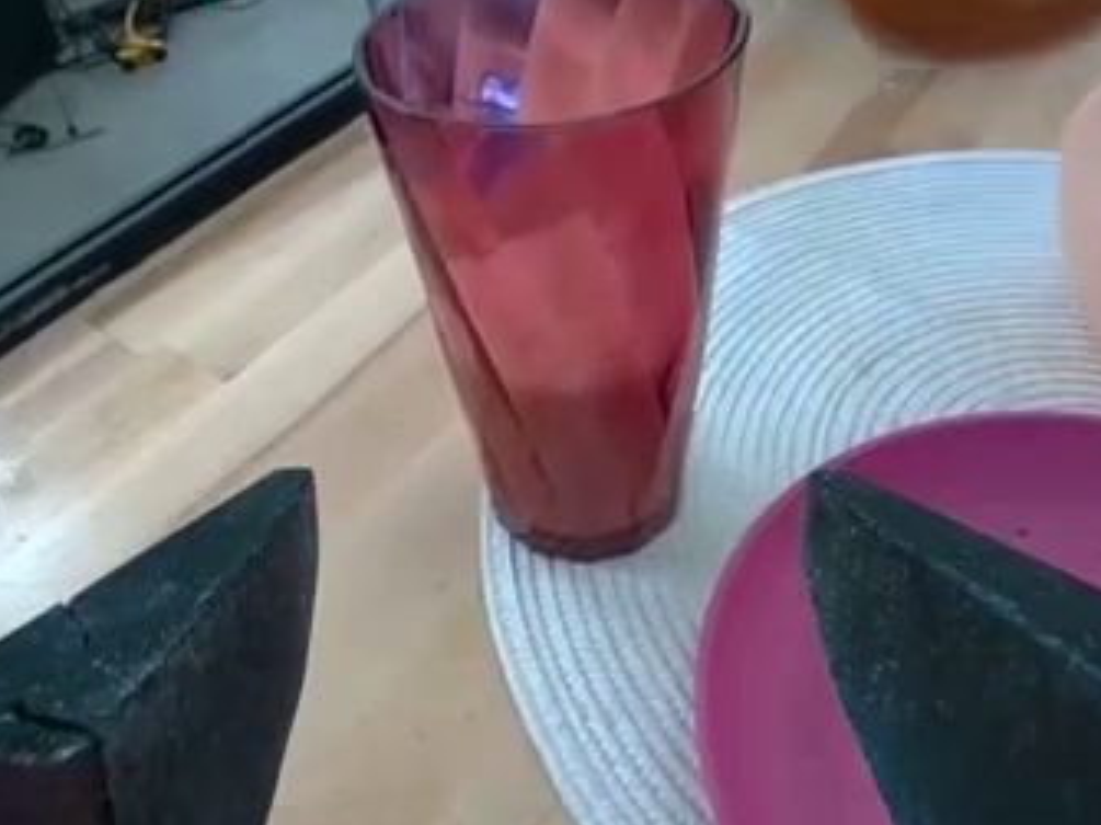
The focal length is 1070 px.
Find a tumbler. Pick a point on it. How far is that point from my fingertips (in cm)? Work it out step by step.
Where the fingertips would meet: at (565, 515), depth ≈ 11.0 cm
Tumbler: at (557, 238), depth ≈ 23.2 cm
Ahead = object depth − fingertip depth = 23.2 − 11.0 = 12.2 cm
Right of the fingertips ≈ 1.0 cm
Down from the fingertips ≈ -3.9 cm
Total distance = √(ahead² + right² + down²) = √(12.2² + 1.0² + (-3.9)²) = 12.8 cm
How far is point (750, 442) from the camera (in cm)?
34.8
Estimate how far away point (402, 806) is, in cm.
27.3
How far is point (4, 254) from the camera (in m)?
2.104
